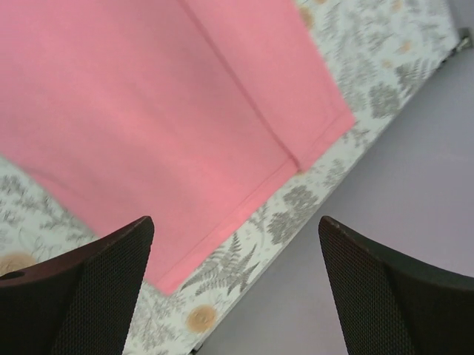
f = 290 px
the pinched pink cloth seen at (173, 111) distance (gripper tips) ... 0.20 meters
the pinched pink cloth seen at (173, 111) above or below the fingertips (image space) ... above
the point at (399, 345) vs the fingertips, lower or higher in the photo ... lower
